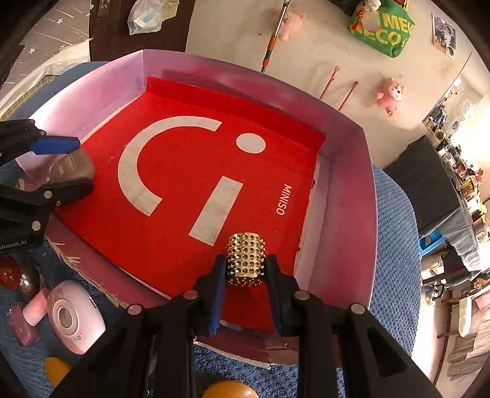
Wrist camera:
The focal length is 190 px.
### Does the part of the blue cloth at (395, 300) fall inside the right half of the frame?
Yes

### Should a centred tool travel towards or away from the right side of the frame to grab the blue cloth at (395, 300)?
Towards

